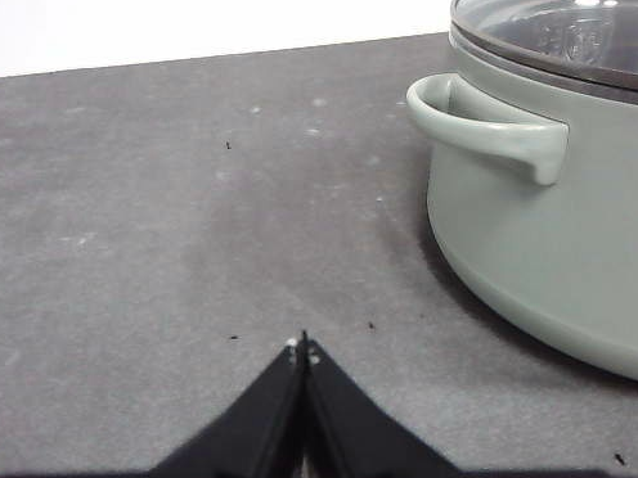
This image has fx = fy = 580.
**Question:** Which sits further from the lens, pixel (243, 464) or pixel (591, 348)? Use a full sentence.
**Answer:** For pixel (591, 348) versus pixel (243, 464), the deeper object is pixel (591, 348).

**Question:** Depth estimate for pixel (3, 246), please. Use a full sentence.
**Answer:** The estimated depth of pixel (3, 246) from the camera is 15.4 inches.

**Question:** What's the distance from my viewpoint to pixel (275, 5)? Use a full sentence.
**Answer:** Relative to the camera, pixel (275, 5) sits at a depth of 28.9 inches.

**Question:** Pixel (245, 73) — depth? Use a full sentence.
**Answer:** The z-distance from the camera to pixel (245, 73) is 26.7 inches.

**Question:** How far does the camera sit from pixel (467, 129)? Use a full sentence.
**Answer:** The estimated depth of pixel (467, 129) from the camera is 8.7 inches.

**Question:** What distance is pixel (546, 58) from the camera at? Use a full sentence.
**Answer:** The camera is separated from pixel (546, 58) by 8.6 inches.

